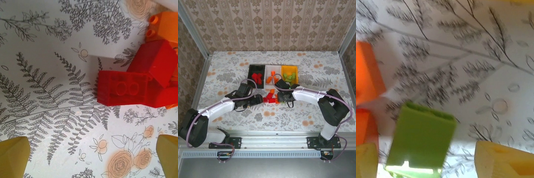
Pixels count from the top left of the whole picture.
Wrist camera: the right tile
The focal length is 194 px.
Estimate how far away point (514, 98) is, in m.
0.115
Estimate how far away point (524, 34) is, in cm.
11.2
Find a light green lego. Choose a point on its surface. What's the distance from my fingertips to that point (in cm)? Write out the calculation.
Where the fingertips would meet: pixel (426, 150), depth ≈ 9.3 cm
Light green lego: pixel (420, 149), depth ≈ 10.5 cm
Ahead = object depth − fingertip depth = 10.5 − 9.3 = 1.2 cm
Right of the fingertips ≈ -0.3 cm
Down from the fingertips ≈ 0.4 cm
Distance = √(ahead² + right² + down²) = √(1.2² + (-0.3)² + 0.4²) = 1.3 cm
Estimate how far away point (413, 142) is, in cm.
10.4
